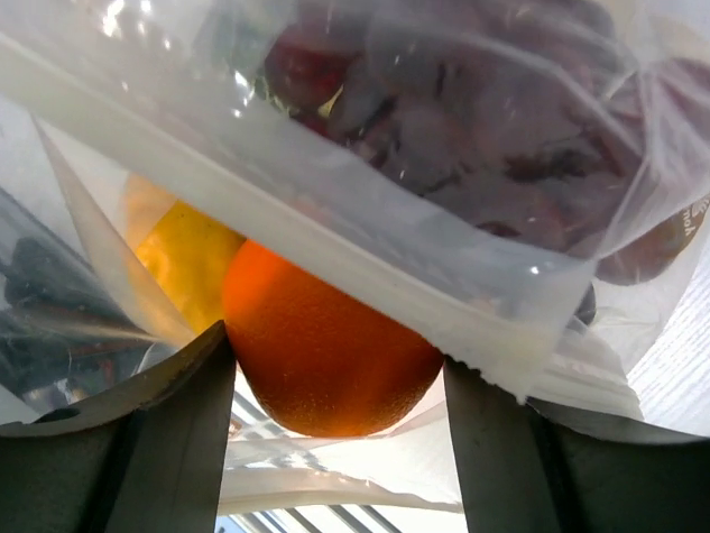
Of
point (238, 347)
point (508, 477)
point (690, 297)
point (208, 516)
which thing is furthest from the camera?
point (690, 297)

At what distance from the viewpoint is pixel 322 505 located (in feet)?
0.987

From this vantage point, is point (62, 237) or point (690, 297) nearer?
point (690, 297)

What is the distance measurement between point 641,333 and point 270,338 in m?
0.184

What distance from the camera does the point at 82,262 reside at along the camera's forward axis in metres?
0.368

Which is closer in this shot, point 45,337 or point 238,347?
point 238,347

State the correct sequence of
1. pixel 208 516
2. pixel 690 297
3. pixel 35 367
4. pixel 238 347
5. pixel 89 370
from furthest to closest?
pixel 89 370 > pixel 35 367 > pixel 690 297 > pixel 238 347 > pixel 208 516

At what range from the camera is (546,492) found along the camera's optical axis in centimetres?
6.2

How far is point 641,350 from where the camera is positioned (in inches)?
8.16

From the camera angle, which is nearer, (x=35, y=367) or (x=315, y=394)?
(x=315, y=394)

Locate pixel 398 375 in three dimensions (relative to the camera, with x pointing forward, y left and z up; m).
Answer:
(0.115, -0.011, -0.029)

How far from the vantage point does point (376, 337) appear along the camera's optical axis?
0.366 ft

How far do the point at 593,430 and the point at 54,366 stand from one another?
0.371 metres

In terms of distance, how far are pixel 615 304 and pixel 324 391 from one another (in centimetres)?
15.8

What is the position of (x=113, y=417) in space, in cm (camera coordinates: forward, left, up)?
(7.0, 3.9, -2.4)

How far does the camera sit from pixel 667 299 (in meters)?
0.200

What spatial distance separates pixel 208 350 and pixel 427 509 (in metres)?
0.221

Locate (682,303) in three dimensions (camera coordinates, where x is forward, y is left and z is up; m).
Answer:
(0.200, -0.151, -0.017)

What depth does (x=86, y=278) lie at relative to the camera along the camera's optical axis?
0.363 metres

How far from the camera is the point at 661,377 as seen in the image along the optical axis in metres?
0.208

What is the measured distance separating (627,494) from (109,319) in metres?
0.375

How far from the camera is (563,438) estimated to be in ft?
0.203
